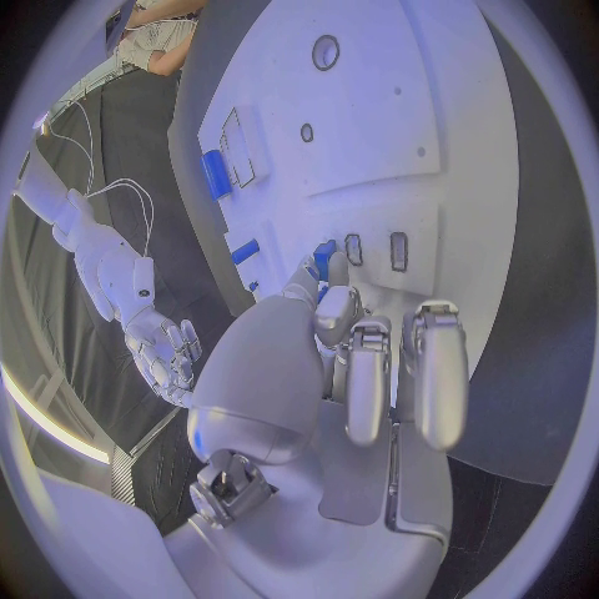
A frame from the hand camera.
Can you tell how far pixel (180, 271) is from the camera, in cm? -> 89.9 cm
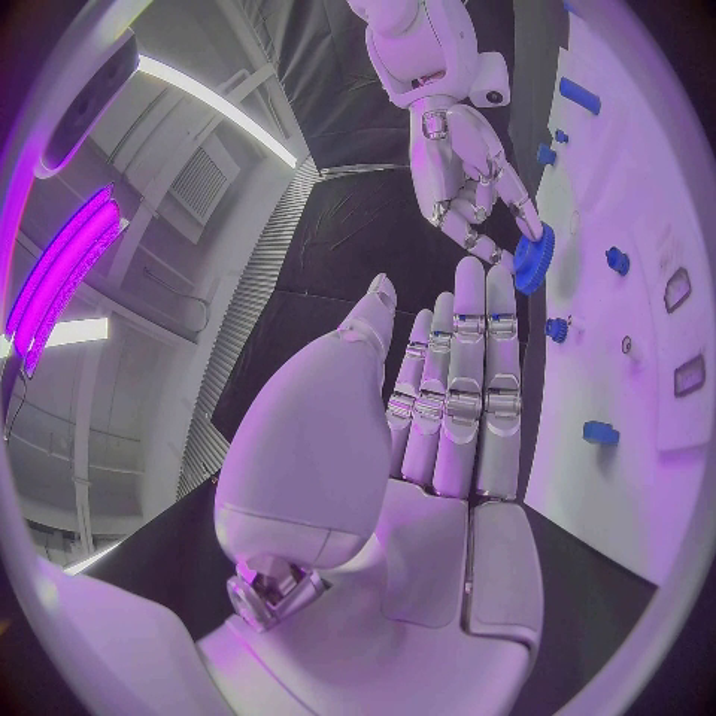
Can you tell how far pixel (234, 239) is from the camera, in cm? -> 151.6 cm
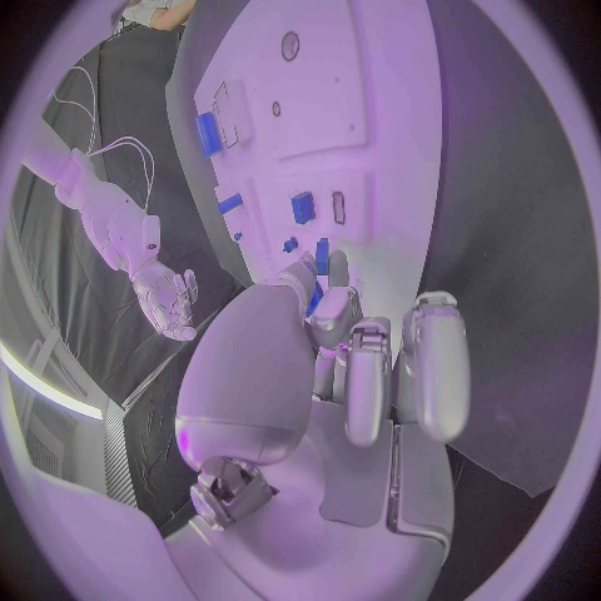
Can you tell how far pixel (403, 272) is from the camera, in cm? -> 13.0 cm
